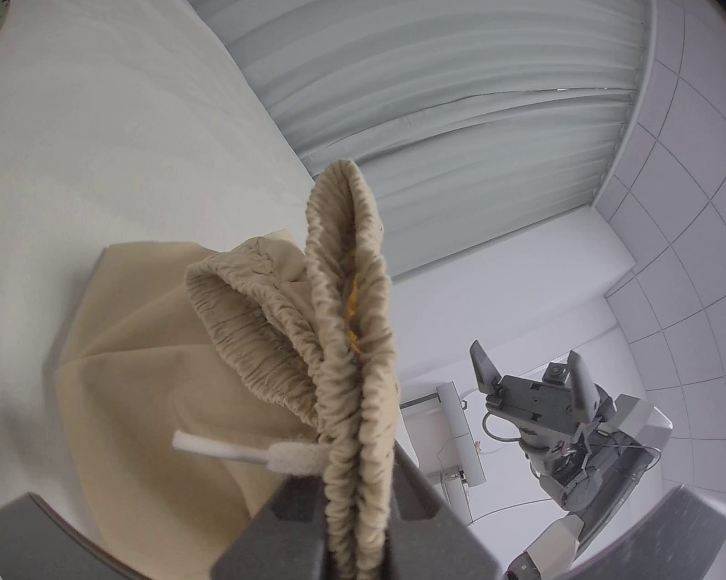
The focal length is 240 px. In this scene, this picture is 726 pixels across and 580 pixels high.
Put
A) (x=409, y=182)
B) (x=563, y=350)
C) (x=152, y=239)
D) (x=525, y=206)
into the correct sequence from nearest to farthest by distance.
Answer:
(x=152, y=239) < (x=409, y=182) < (x=525, y=206) < (x=563, y=350)

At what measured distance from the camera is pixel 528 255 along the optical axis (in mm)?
1938

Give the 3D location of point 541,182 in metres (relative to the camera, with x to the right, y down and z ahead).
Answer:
(1.397, -0.863, 1.523)

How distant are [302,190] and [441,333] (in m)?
1.67

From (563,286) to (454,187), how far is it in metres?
1.39

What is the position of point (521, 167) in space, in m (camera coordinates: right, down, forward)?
(1.098, -0.864, 1.375)

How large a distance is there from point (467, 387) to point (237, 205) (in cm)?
249.5

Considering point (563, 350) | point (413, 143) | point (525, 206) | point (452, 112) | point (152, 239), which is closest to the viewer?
point (152, 239)

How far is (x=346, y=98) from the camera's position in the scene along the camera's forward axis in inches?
35.80

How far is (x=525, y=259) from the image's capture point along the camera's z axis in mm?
1940

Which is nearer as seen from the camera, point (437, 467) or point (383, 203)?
point (383, 203)

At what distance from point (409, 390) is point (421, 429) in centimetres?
47.2

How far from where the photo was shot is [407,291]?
2.16 meters

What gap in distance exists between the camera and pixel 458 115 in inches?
39.47

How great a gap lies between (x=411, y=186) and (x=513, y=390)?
54.00 inches

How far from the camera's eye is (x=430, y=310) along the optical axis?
207.5 centimetres

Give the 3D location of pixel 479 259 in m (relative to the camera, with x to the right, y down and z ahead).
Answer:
(1.065, -0.290, 2.058)

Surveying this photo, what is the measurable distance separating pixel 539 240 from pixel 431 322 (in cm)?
131.5

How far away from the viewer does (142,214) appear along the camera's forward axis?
0.531 feet

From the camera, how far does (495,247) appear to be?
2.05 m

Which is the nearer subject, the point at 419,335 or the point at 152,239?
the point at 152,239

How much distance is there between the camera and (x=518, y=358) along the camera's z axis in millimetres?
2095
